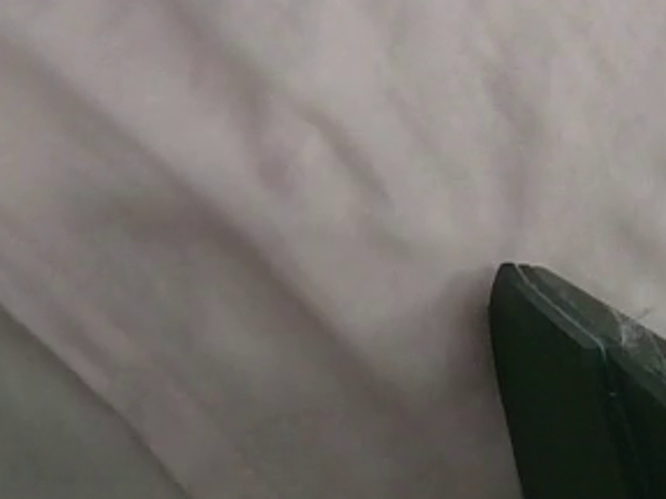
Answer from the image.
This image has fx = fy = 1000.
Need depth of pixel (1,299) from the camera. Report lengths in cm. Round it. Answer in JSON.
=> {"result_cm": 15}
Would you say pixel (10,391) lies more than 30 centimeters from where the camera is? Answer in JSON.
=> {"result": false}
How far back from the lens is pixel (86,380)? Report lengths in cm. Round it. Answer in JSON.
=> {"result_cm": 15}
Please tell me the depth of pixel (398,98) as seen from the camera. Report lengths in cm. Round it. Answer in JSON.
=> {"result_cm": 14}
Can you tell how far pixel (274,363) is from the camera? Report lengths in cm. Round it. Answer in JSON.
=> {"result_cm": 15}
How far away from the viewer does pixel (151,28) sit? Report lengths in cm. Round it. Answer in JSON.
=> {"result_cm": 14}
